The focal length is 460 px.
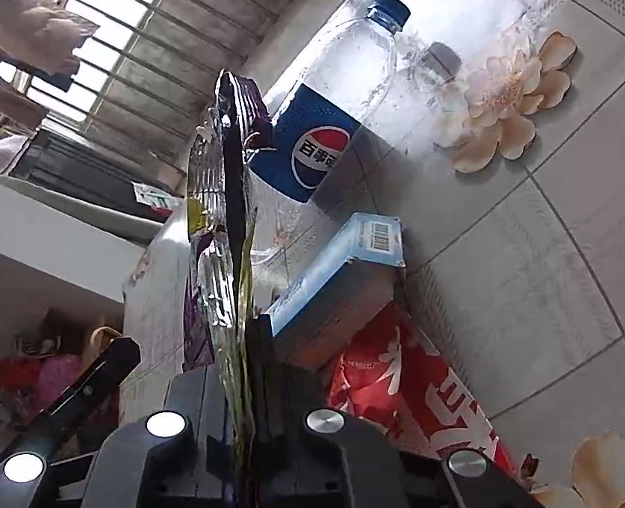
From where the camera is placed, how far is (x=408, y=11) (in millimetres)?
315

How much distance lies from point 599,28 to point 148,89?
8.270 feet

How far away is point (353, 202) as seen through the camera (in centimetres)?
33.7

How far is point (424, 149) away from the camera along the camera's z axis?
295 millimetres

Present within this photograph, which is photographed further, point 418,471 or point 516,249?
point 516,249

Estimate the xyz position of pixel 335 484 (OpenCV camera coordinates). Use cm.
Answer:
(0.5, 4.0, 7.3)

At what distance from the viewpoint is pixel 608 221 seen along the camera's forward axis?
0.179 meters

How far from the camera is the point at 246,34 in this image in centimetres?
223.2

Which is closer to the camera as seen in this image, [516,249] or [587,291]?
[587,291]

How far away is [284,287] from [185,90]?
2340 millimetres

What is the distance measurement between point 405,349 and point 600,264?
0.381 feet

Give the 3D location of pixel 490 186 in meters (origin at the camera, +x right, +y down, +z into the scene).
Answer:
(0.101, -0.036, 0.243)

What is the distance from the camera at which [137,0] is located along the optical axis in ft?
6.417

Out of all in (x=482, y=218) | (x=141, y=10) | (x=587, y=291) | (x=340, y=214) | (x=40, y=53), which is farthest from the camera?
(x=141, y=10)

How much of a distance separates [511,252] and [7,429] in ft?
5.781

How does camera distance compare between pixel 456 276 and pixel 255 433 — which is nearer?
pixel 255 433

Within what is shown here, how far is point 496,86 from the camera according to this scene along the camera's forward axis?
25.9 centimetres

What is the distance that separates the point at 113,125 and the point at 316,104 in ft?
8.282

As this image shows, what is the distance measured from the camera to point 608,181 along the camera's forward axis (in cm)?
18.4

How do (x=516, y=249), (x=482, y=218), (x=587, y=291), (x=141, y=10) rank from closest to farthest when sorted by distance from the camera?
(x=587, y=291)
(x=516, y=249)
(x=482, y=218)
(x=141, y=10)

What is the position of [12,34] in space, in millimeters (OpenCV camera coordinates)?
(-1161, -867, 1376)

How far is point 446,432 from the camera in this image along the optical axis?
209 mm

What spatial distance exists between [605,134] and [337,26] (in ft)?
1.119
